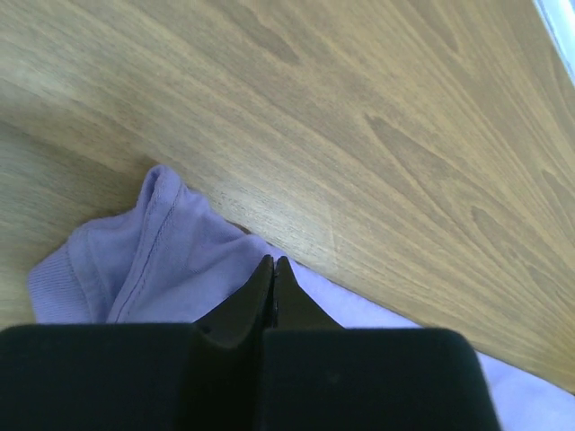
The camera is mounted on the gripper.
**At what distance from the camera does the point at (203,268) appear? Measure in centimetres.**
15.9

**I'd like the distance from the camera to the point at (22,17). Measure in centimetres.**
11.8

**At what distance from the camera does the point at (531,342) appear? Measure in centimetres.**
35.5

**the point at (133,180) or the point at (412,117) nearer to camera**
point at (133,180)

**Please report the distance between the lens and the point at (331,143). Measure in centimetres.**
18.8

